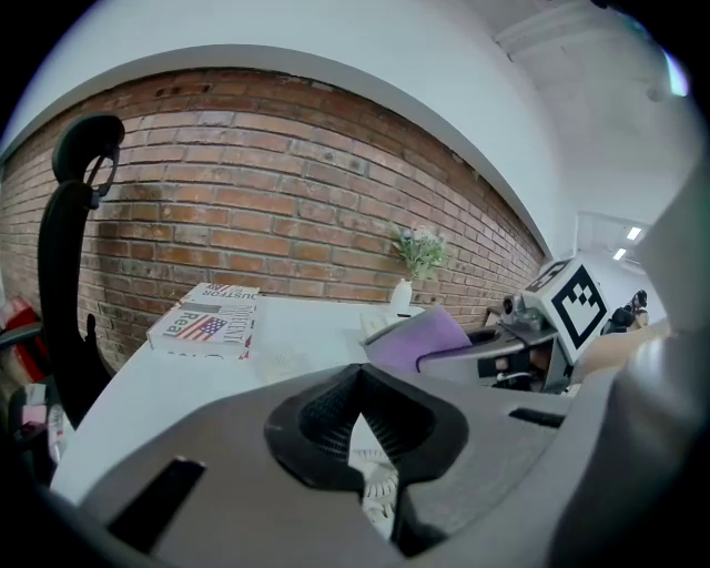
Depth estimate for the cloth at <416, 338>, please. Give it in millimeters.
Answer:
162 mm.
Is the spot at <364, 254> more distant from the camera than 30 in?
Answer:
No.
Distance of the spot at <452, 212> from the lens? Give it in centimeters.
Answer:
65.3 cm.
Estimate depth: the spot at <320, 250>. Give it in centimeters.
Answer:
50.2 cm.
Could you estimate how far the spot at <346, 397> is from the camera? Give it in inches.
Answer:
3.2 in.
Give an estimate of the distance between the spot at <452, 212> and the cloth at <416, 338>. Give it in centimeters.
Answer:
71.3 cm.
